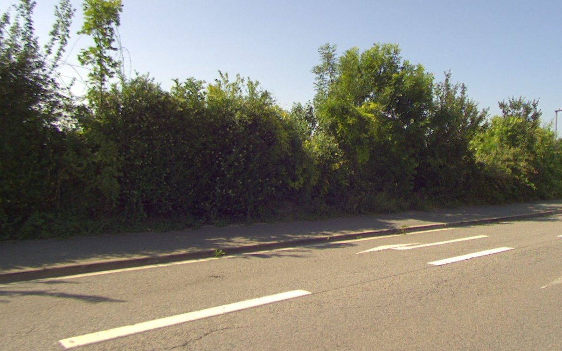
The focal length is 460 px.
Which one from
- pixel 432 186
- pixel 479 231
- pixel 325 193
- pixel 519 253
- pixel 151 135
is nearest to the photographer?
pixel 519 253

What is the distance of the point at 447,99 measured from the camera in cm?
1843

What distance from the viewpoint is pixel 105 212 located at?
10.4 meters

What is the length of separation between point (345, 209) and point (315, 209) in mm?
1532

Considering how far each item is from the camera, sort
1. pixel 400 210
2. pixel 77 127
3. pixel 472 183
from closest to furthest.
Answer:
pixel 77 127, pixel 400 210, pixel 472 183

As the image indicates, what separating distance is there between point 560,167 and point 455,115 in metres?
13.7

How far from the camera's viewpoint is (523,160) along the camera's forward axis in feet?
74.8

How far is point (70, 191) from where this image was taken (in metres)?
10.0

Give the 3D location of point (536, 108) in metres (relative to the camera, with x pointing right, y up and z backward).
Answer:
(13.64, 3.42, -24.41)

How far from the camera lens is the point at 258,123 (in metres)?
12.5

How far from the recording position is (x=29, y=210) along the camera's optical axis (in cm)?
956

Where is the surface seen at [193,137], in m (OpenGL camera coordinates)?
(-2.13, 0.90, -11.34)

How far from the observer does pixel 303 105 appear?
17.7 metres

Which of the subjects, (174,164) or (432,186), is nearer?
(174,164)

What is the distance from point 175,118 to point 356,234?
5.13 m

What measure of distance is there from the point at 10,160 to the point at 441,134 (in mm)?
15177

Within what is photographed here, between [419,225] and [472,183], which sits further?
[472,183]

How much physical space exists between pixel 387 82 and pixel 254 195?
7.17 meters

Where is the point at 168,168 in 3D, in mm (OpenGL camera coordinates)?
(-2633, 153, -10926)

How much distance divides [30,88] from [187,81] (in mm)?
3514

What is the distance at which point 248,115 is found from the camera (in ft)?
39.8

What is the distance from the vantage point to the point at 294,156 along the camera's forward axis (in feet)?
42.8

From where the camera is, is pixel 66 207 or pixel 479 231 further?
pixel 479 231
